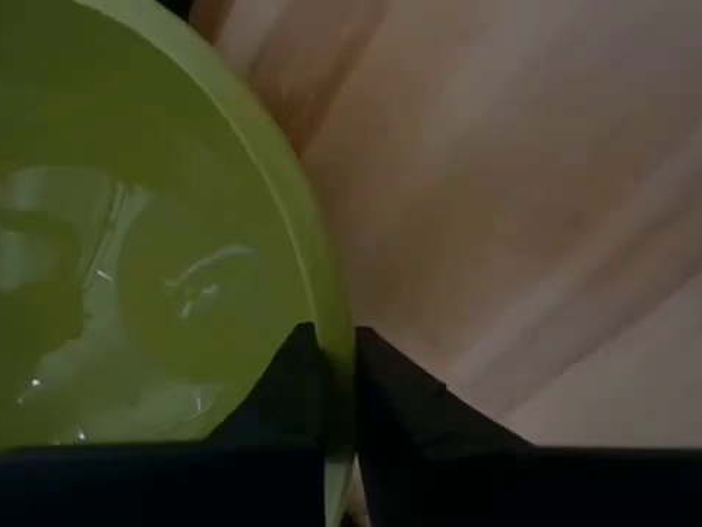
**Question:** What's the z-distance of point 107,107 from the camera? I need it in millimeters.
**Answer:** 137

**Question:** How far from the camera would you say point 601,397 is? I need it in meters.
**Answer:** 0.16

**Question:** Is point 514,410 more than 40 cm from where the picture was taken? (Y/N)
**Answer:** N.

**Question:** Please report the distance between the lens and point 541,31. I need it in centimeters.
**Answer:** 13

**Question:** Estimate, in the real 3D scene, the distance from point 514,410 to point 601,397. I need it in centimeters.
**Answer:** 3

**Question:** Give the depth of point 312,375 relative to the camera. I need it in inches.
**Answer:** 3

